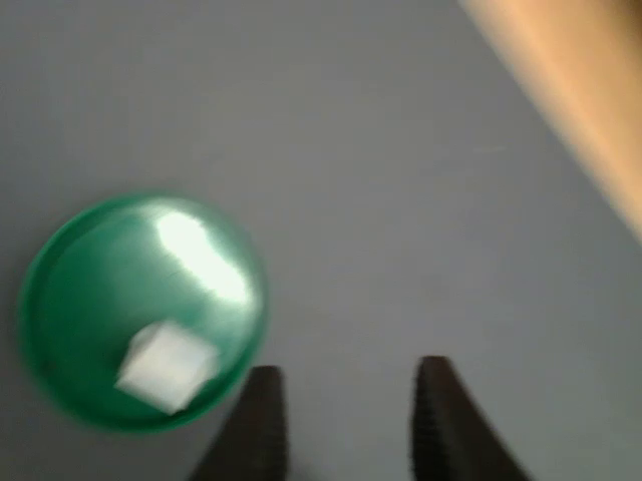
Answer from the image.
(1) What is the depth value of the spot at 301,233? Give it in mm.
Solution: 244 mm
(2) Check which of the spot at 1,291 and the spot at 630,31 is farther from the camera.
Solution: The spot at 630,31
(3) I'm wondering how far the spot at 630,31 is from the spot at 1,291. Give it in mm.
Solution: 281 mm
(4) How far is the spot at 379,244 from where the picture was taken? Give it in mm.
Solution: 252 mm
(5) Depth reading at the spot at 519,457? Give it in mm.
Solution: 272 mm
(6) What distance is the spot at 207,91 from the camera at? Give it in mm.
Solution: 231 mm
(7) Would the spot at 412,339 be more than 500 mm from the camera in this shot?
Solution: No
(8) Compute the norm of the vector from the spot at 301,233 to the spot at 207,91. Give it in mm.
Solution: 65 mm
